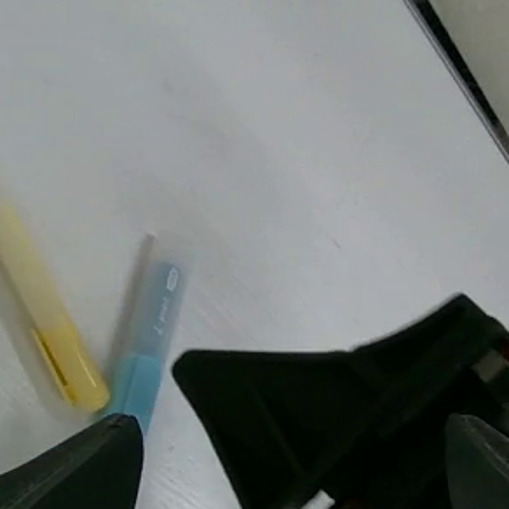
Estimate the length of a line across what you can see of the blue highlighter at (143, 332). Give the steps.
Real span ≈ 2.2 cm
Edges: (127, 328), (170, 339)
Apparent span = sqrt((170 - 127)^2 + (339 - 328)^2) = 44 px
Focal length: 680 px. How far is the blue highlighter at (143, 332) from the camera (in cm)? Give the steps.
Depth = focal length * real span / apparent span = 680 * 2.2 / 44 = 34.0 cm
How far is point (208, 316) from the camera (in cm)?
38.1
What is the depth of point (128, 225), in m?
0.357
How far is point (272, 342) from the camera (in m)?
0.411
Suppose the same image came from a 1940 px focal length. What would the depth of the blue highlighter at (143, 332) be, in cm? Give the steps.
Depth = focal length * real span / apparent span = 1940 * 2.2 / 44 = 97.0 cm
